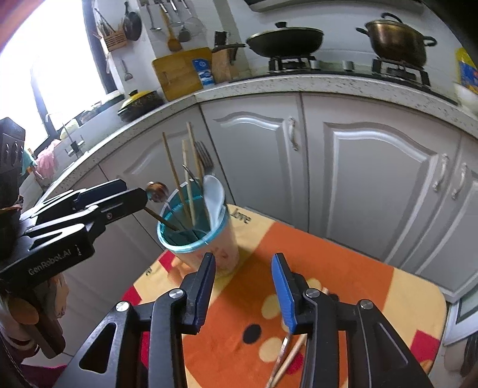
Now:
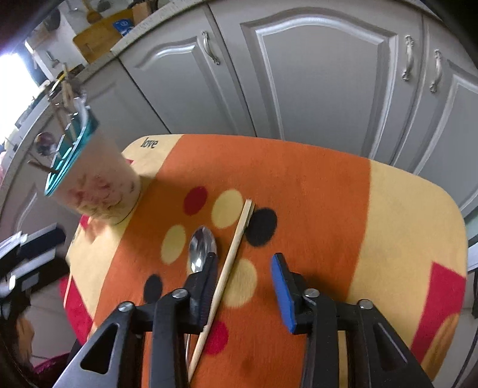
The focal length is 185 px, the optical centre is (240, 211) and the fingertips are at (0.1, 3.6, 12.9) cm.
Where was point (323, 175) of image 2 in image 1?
[367, 278]
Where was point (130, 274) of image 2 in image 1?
[230, 321]
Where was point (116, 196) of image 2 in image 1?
[226, 263]
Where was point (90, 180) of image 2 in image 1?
[219, 251]
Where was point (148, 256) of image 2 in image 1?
[247, 311]
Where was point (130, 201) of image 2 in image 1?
[231, 267]
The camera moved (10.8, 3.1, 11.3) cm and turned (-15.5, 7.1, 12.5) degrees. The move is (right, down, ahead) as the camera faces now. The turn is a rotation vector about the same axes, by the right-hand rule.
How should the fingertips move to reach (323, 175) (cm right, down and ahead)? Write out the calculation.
In image 1: (367, 278)
Lens distortion: too large to triangulate
Depth by eye ≈ 16.5 cm
Right of the camera ≈ 8.2 cm
Down from the camera ≈ -3.6 cm
Offset = (right, down, depth) − fingertips = (8.2, -3.6, 16.5) − (0.1, 3.6, 12.9) = (8.1, -7.2, 3.6) cm
Is that point where the fingertips would close? no
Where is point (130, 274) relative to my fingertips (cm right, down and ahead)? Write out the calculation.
In image 1: (230, 321)
Lens distortion: too large to triangulate
Depth by eye ≈ 17.8 cm
Right of the camera ≈ -12.8 cm
Down from the camera ≈ 7.2 cm
Offset = (right, down, depth) − fingertips = (-12.8, 7.2, 17.8) − (0.1, 3.6, 12.9) = (-12.9, 3.6, 4.9) cm
Is that point where the fingertips would close? no
